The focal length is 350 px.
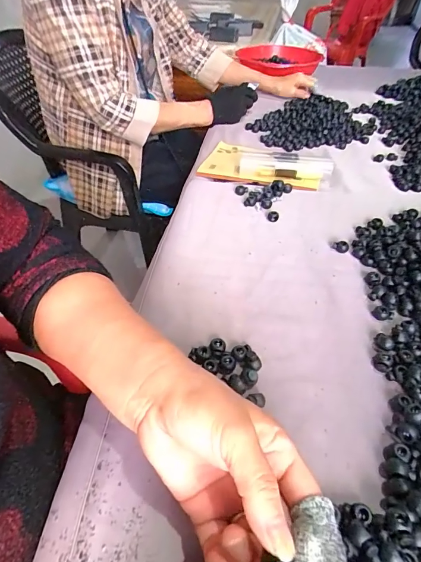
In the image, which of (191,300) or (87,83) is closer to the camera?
(191,300)

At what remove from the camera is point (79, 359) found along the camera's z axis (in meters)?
0.26

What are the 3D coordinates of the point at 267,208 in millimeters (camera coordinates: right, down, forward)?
(85, -108, 518)

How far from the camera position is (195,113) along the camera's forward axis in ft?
2.60

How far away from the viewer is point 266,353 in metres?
0.34

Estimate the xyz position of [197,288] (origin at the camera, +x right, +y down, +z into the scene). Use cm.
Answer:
(-1.5, 0.9, 39.7)

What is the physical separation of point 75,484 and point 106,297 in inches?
5.44

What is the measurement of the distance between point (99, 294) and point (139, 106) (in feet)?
1.96

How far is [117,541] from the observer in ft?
0.76

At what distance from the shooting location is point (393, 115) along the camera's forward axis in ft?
2.81

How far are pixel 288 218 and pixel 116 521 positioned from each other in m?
0.41

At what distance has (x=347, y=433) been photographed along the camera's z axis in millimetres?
280

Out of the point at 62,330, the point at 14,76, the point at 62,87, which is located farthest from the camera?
the point at 14,76

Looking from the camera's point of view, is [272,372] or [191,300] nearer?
[272,372]

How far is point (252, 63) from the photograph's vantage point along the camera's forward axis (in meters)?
1.00

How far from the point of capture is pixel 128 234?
0.91 meters

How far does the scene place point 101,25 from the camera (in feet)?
2.15

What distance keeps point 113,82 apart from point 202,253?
480mm

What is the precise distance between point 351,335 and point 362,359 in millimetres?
30

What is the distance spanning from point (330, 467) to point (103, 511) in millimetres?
169

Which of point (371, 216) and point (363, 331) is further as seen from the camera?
point (371, 216)

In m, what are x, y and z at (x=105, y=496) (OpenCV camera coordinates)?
(-0.074, 0.151, 0.243)

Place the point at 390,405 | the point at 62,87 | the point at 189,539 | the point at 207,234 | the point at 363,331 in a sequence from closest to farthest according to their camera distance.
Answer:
the point at 189,539 < the point at 390,405 < the point at 363,331 < the point at 207,234 < the point at 62,87
